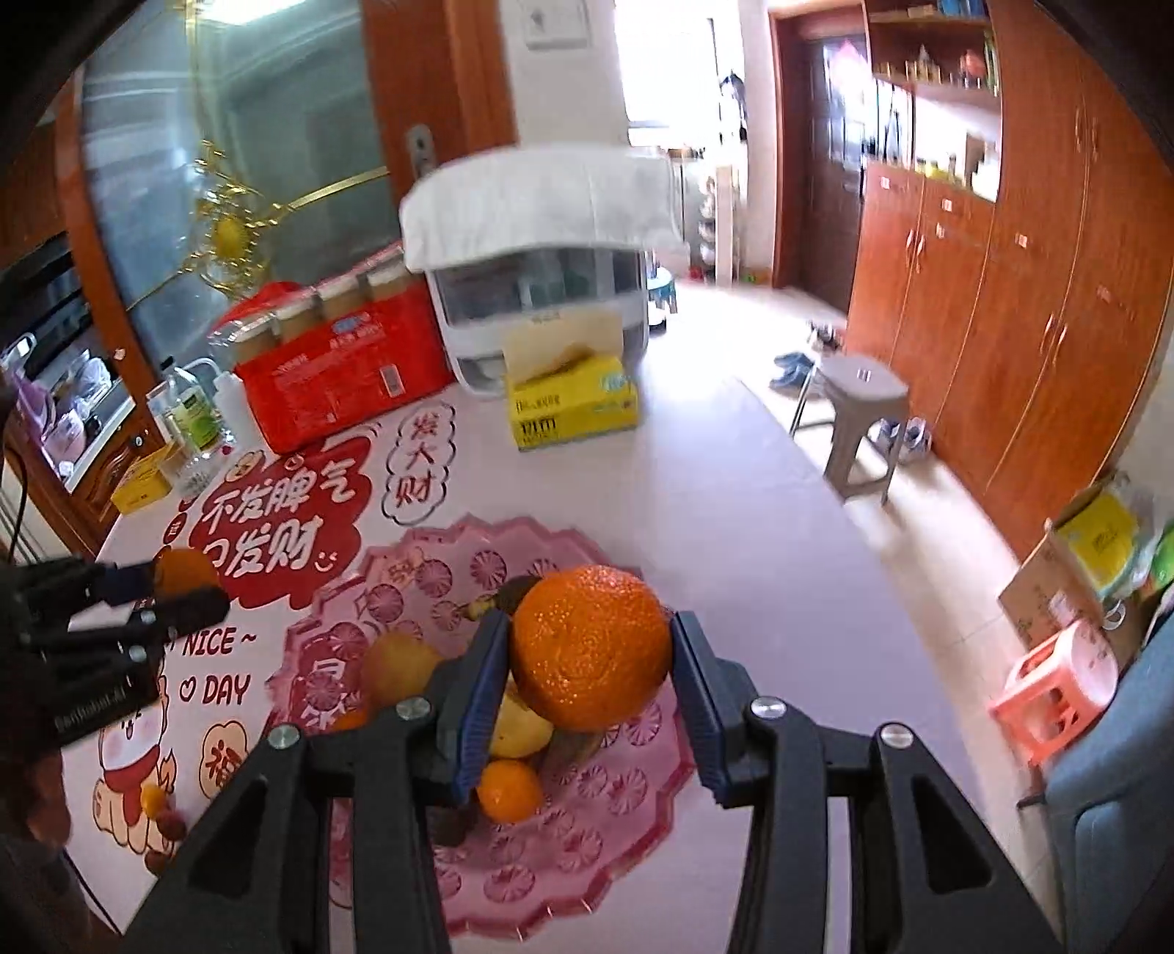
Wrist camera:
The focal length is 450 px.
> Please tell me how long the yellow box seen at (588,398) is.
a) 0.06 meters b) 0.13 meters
b
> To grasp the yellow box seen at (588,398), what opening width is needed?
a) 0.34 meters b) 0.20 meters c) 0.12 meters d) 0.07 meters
d
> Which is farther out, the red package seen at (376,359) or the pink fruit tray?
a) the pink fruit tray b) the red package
b
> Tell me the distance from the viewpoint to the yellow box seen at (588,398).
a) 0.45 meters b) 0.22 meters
a
